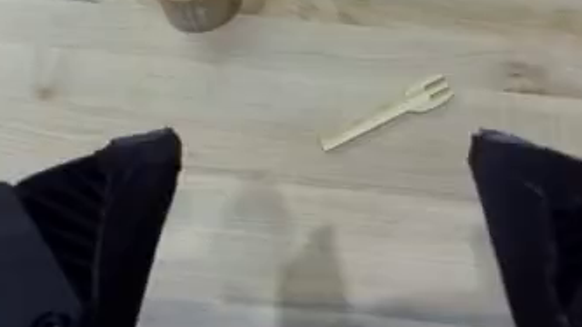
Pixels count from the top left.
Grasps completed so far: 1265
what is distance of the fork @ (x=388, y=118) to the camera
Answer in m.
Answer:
roughly 0.49 m
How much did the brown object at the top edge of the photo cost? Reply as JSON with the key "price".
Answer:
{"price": "can't tell from the photo"}
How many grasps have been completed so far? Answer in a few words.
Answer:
1265 grasps
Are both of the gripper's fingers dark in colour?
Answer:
Yes, both gripper fingers are dark.
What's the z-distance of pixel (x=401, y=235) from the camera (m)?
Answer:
roughly 0.48 m
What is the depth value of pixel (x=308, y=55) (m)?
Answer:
roughly 0.51 m
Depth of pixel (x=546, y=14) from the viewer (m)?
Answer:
roughly 0.51 m
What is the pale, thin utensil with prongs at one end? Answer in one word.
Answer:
Fork
